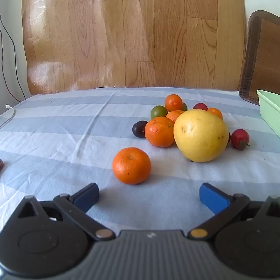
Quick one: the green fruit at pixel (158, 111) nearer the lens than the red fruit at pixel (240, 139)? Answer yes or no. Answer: No.
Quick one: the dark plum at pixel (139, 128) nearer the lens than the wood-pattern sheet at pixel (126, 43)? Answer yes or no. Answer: Yes.
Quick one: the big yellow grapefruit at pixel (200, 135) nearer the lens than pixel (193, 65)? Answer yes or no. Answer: Yes.
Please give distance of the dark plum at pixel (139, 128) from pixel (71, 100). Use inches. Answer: 10.2
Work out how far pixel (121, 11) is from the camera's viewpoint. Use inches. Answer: 14.0
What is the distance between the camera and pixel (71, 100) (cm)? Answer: 38.4
